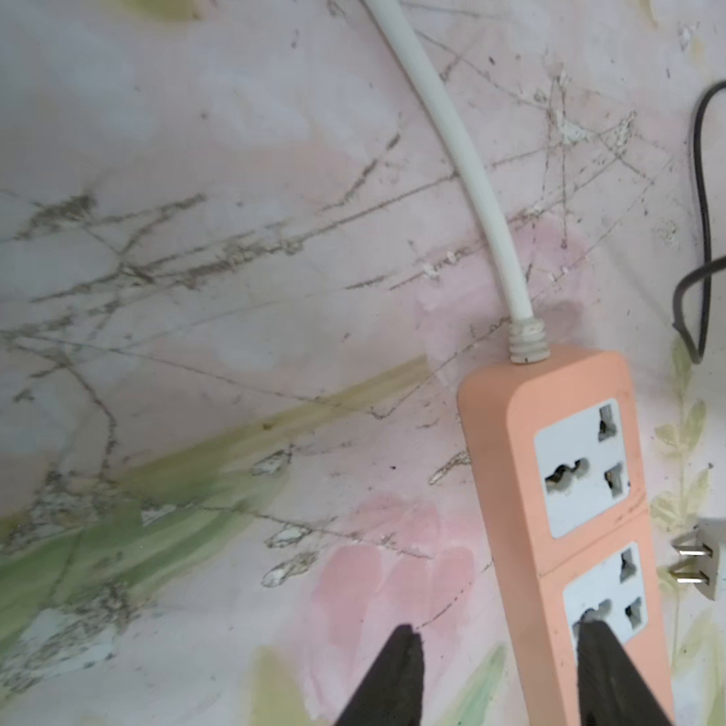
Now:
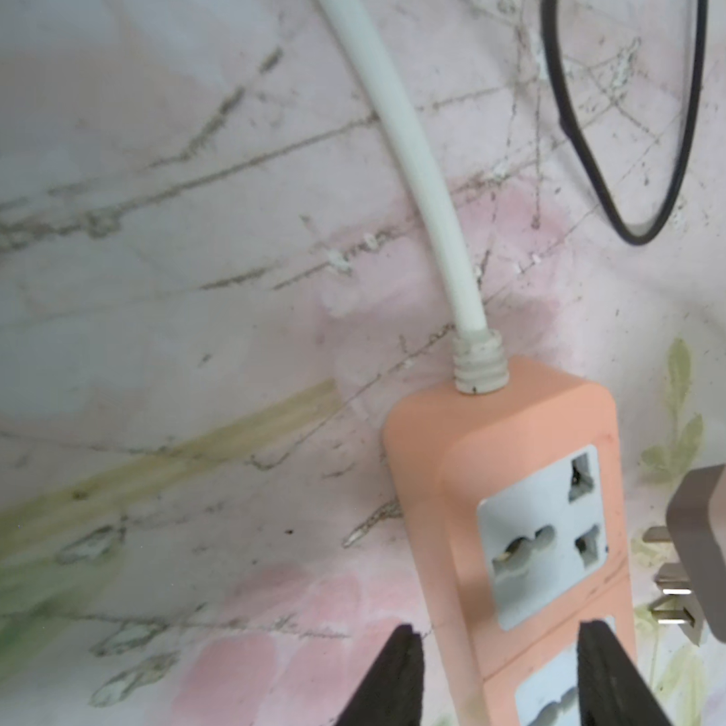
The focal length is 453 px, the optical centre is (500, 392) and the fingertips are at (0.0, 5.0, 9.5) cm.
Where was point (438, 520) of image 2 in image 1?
[500, 458]
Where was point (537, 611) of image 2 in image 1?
[579, 526]
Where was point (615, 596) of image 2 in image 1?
[638, 525]
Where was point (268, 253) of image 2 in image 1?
[387, 265]
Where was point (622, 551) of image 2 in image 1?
[641, 489]
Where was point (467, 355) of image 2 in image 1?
[519, 335]
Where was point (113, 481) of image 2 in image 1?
[287, 418]
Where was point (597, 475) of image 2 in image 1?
[618, 423]
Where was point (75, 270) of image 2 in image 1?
[276, 275]
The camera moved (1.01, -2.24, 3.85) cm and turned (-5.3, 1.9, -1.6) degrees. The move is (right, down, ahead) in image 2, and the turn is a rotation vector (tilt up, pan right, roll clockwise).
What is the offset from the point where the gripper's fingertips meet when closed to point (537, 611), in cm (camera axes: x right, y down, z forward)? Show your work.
Same point in image 1: (579, 526)
Lens distortion: small
Without the rotation = (579, 526) rotated by (5.3, -1.9, 1.6) degrees = (559, 483)
Parallax in y = 483 - 611 = -128 px
Pixels from centre = 483 - 392 = 91 px
Depth = (focal length * move down - pixels from centre * move ahead) / parallax = (453 * (-2.24) - 91 * 3.85) / (-128) = (-1014.72 - 350.35) / (-128) = -1365.07 / (-128) = 10.7 cm
Right of the camera ≈ 0.9 cm
Down from the camera ≈ 4.8 cm
Offset = (right, down, depth) - fingertips = (0.9, 4.8, 10.7) - (0.0, 5.0, 9.5) = (0.9, -0.2, 1.2) cm
Would the fingertips close on that exact spot? maybe
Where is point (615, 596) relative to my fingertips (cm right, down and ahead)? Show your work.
Same point in image 1: (638, 525)
Lens distortion: small
Without the rotation = (638, 525) rotated by (5.3, -1.9, 1.6) degrees = (616, 483)
Parallax in y = 483 - 596 = -113 px
Pixels from centre = 483 - 392 = 91 px
Depth = (focal length * move down - pixels from centre * move ahead) / parallax = (453 * (-2.24) - 91 * 3.85) / (-113) = (-1014.72 - 350.35) / (-113) = -1365.07 / (-113) = 12.1 cm
Right of the camera ≈ 3.1 cm
Down from the camera ≈ 5.1 cm
Offset = (right, down, depth) - fingertips = (3.1, 5.1, 12.1) - (0.0, 5.0, 9.5) = (3.1, 0.1, 2.6) cm
Would the fingertips close on that exact spot? no
